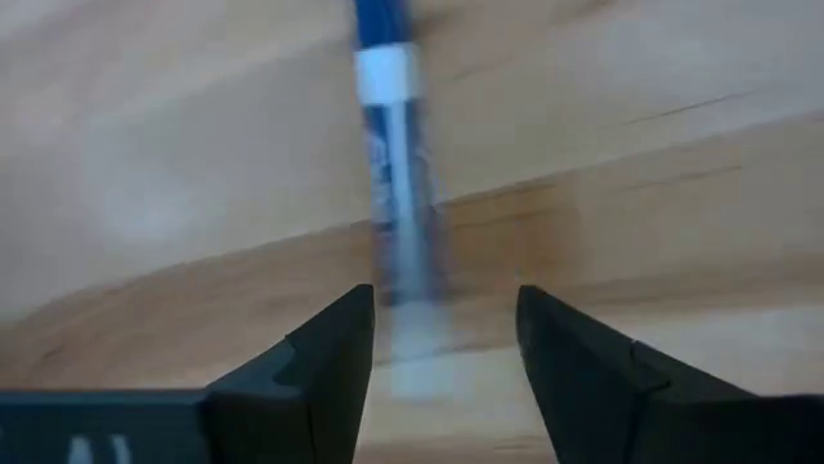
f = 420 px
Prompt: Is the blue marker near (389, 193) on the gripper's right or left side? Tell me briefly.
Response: Hmm, left.

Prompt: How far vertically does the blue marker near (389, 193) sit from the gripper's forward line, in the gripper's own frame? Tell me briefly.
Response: About 3.0 centimetres up.

